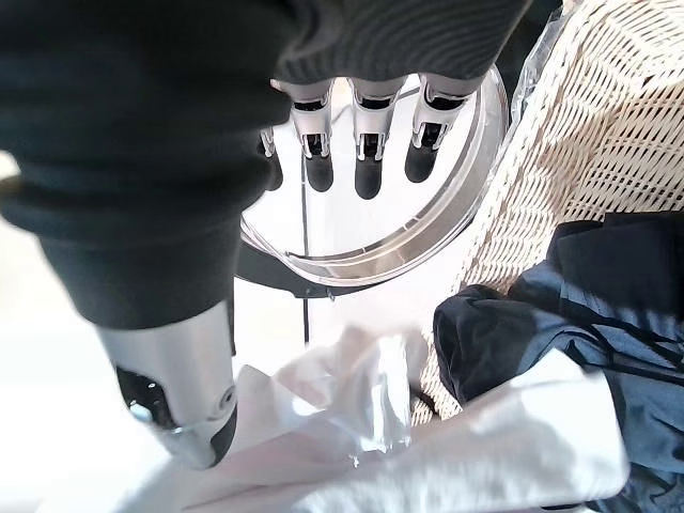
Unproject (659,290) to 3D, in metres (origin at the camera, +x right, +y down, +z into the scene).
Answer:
(0.180, 0.010, 0.183)

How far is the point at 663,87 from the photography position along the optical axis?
228 mm

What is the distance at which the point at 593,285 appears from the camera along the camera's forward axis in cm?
20.9

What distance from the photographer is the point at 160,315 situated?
2.43 inches

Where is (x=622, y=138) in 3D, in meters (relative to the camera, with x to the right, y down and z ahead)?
(0.219, -0.099, 0.250)

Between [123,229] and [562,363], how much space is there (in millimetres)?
212

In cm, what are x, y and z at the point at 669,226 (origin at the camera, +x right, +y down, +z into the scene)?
(18.5, -2.5, 18.1)

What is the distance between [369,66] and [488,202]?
0.234 metres

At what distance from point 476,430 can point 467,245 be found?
178mm

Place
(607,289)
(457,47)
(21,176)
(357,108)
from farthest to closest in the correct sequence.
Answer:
(607,289) > (357,108) > (457,47) > (21,176)

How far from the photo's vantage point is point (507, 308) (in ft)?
0.782

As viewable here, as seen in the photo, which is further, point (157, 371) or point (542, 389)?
point (542, 389)

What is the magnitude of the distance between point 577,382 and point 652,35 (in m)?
0.218

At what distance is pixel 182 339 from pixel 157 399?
0.017 m

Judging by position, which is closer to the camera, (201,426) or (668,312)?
(201,426)

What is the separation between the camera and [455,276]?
322mm

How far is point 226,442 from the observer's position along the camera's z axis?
9.0 cm

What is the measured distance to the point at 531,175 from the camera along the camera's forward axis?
26.1 centimetres

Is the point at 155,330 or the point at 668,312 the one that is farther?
the point at 668,312

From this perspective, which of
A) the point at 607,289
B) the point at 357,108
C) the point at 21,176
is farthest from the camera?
the point at 607,289

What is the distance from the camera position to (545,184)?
0.267m

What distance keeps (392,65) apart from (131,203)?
64 millimetres

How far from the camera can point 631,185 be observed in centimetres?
24.5
